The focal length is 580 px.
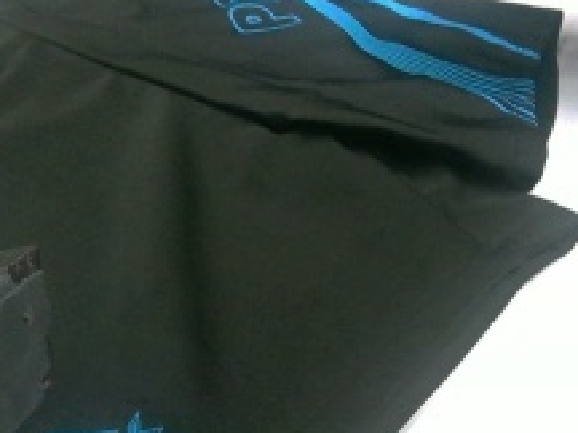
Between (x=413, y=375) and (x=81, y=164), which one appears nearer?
(x=413, y=375)

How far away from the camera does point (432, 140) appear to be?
256 mm

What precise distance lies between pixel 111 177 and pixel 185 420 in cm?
11.1

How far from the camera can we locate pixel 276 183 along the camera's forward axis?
0.783ft

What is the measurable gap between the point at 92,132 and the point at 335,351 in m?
0.14

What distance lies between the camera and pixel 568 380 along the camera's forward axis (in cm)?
18.6

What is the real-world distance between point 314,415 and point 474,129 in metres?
0.16

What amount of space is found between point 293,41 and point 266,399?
22.3 cm

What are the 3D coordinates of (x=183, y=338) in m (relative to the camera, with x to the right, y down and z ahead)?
(-0.033, 0.038, 0.177)

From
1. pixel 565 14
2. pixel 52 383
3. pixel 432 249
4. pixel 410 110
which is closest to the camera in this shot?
pixel 52 383

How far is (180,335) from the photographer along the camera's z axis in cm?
17.8

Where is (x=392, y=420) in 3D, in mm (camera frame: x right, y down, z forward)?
(30, 60, 168)

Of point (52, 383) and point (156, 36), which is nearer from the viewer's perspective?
point (52, 383)

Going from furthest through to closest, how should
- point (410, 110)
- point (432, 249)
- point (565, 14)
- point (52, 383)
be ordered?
point (565, 14), point (410, 110), point (432, 249), point (52, 383)

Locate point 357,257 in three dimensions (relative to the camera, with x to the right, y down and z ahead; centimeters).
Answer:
(2.5, 1.5, 21.3)

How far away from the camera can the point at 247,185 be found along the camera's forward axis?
0.24 metres

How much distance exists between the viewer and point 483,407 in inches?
6.89

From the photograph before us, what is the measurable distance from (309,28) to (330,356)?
225mm

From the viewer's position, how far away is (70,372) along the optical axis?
0.16 metres

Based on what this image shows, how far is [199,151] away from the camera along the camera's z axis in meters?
0.25

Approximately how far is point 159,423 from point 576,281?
0.16 metres

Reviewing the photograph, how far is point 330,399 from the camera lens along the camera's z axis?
0.17 meters

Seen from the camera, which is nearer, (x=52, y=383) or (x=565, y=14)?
(x=52, y=383)
